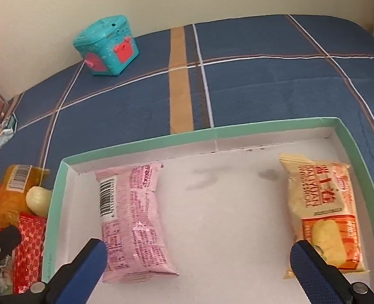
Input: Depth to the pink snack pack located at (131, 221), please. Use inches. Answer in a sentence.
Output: It's roughly 6 inches from the lens.
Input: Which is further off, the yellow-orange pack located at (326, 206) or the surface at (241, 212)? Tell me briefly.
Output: The surface at (241, 212), by depth.
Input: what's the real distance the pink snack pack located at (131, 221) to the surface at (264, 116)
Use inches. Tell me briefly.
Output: roughly 7 inches
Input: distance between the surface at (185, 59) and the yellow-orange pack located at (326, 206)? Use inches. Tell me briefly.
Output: Roughly 11 inches in a straight line.
